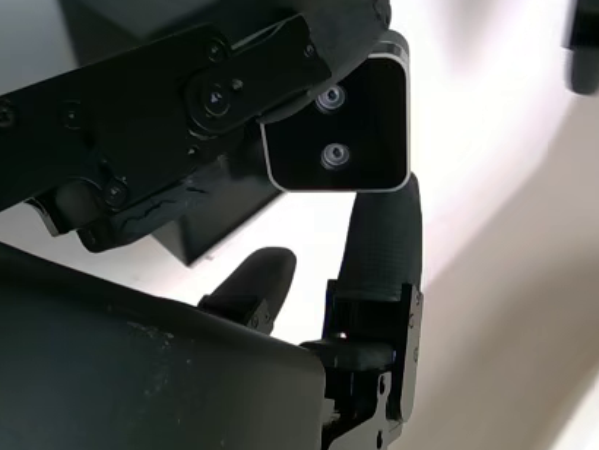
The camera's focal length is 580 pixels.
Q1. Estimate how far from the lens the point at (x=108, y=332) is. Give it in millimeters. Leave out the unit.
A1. 64

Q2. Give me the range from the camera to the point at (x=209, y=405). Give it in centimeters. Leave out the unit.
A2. 7.6

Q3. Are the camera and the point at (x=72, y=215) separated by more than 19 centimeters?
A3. No.

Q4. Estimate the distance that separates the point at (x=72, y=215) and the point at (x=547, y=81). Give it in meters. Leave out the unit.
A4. 0.642

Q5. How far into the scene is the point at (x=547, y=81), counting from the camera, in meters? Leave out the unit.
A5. 0.629

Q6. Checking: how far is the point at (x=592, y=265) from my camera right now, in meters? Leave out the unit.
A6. 1.111

